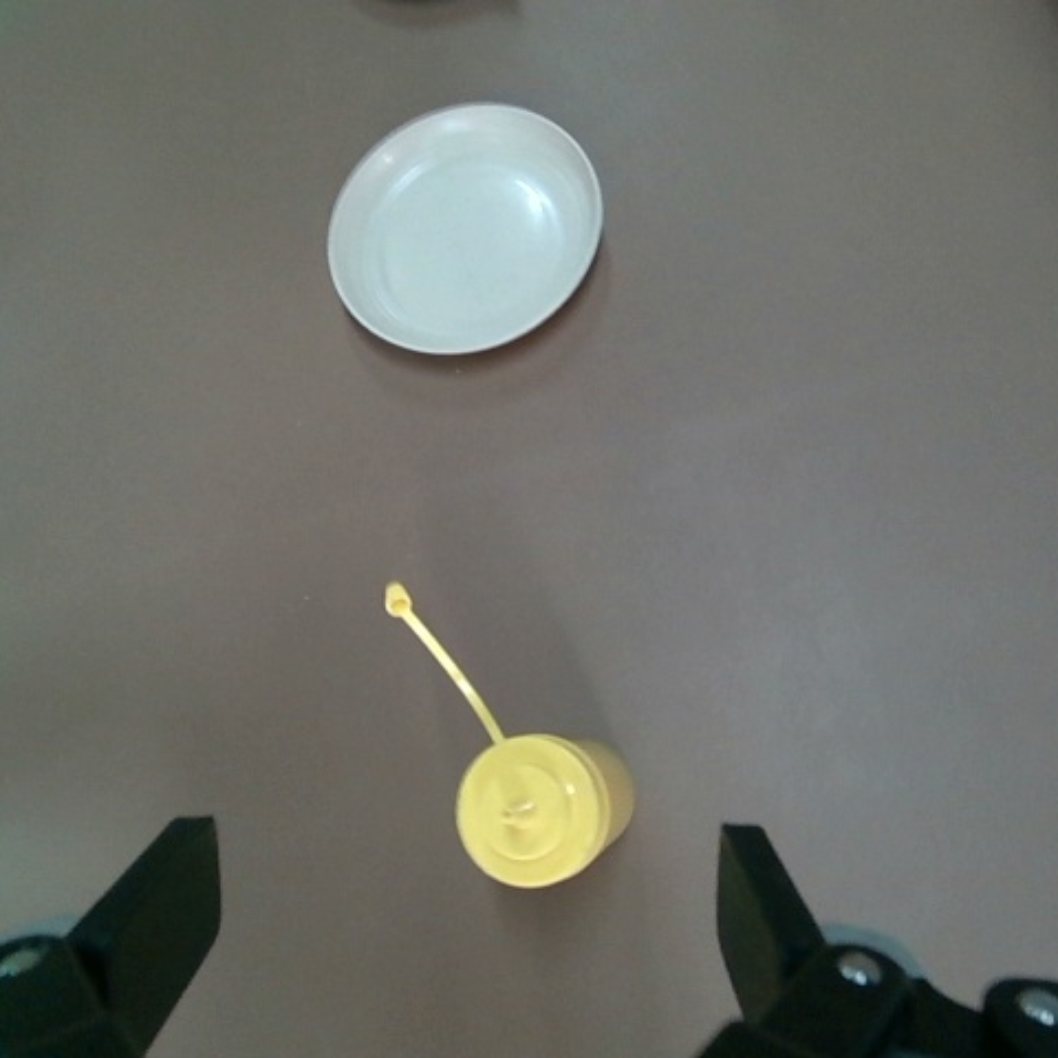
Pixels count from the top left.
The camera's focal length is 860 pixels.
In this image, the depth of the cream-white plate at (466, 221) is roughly 623 mm.
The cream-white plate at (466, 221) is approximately 202 mm in width.
